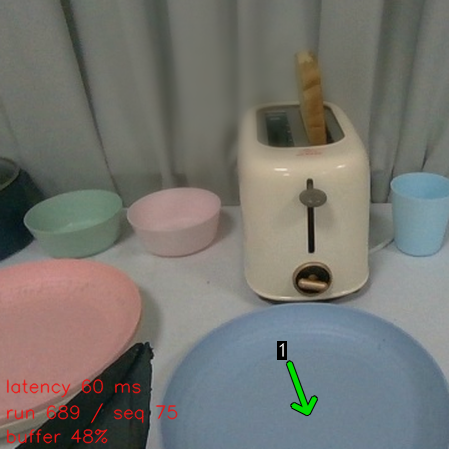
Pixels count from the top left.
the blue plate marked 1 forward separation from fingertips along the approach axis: 20 centimeters
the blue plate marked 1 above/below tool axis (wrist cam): 25 centimeters down
